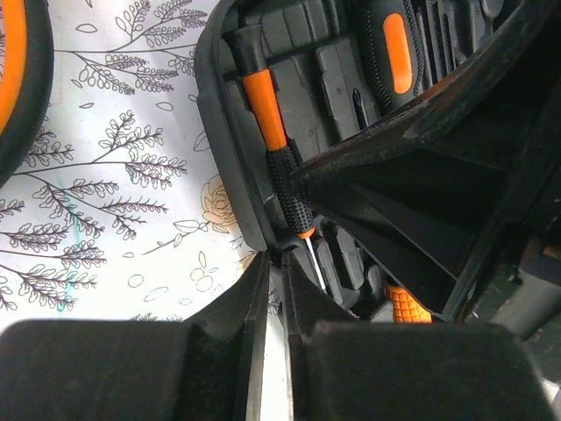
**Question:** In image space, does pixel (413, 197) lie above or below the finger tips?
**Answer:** Above.

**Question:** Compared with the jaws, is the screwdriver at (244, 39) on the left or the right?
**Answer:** Left.

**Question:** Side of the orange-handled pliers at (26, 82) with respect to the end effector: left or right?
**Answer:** Left.

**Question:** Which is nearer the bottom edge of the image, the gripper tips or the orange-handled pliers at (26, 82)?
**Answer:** The gripper tips.

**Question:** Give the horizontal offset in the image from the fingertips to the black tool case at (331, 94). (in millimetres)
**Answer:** 27 millimetres right.

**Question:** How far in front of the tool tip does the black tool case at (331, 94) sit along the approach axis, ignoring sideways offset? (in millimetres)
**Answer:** 65 millimetres.

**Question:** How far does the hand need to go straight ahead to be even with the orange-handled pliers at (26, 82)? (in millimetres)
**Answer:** 13 millimetres.

